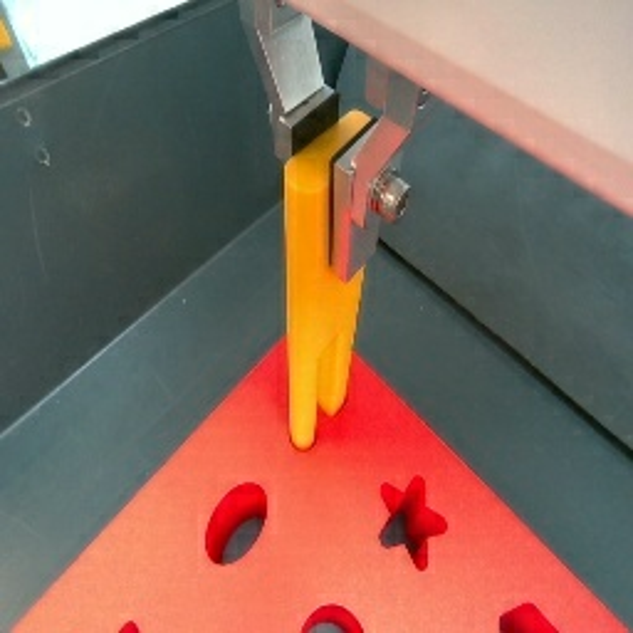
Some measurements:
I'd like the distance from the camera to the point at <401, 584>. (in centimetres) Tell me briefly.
The depth of the point at <401, 584> is 19.4 centimetres.

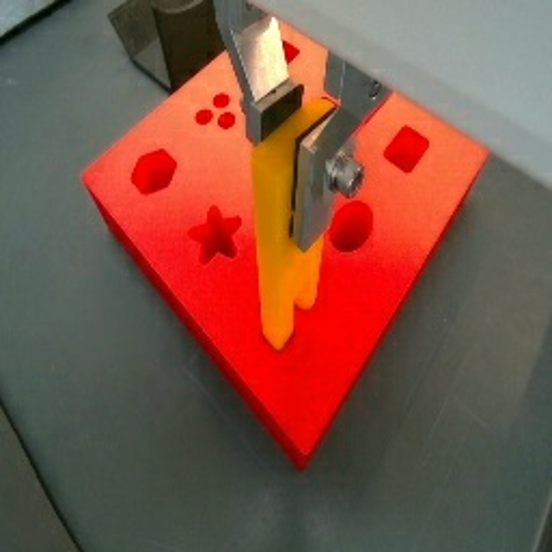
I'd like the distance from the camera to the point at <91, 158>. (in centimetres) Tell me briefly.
The depth of the point at <91, 158> is 33.6 centimetres.

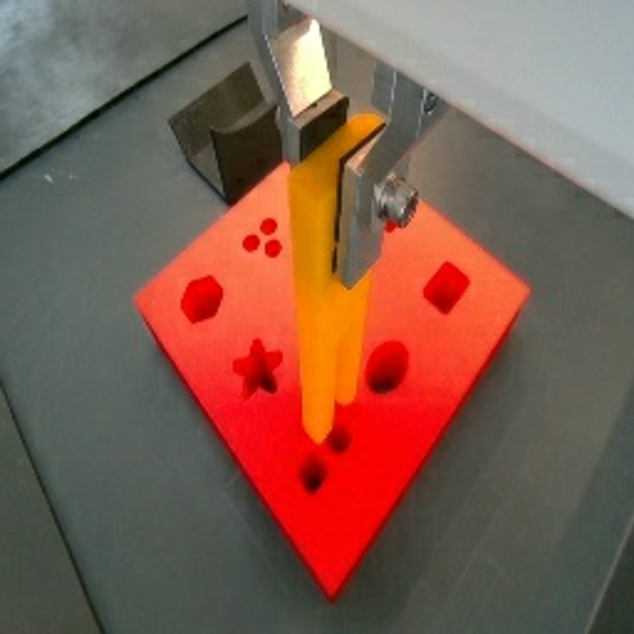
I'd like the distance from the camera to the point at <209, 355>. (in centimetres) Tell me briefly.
The depth of the point at <209, 355> is 29.2 centimetres.

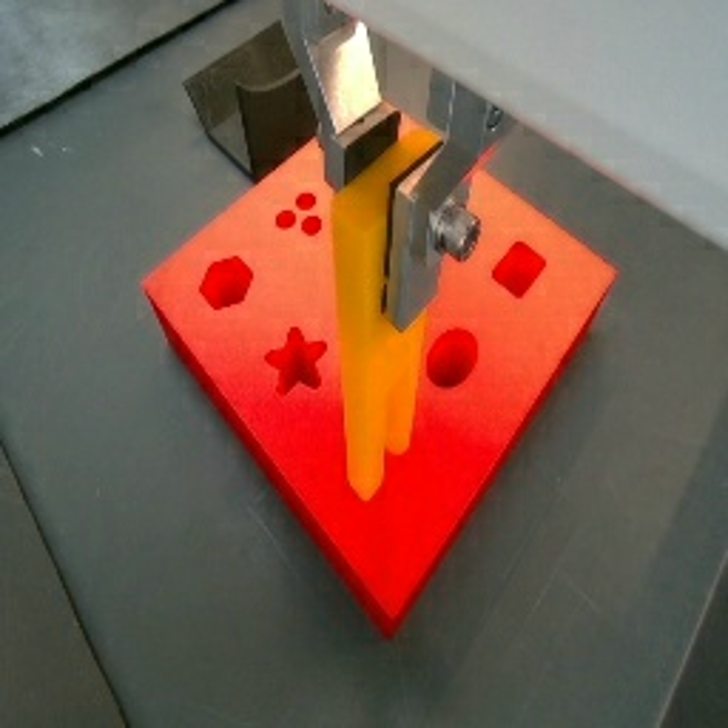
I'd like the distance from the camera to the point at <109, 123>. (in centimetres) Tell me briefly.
The depth of the point at <109, 123> is 45.3 centimetres.

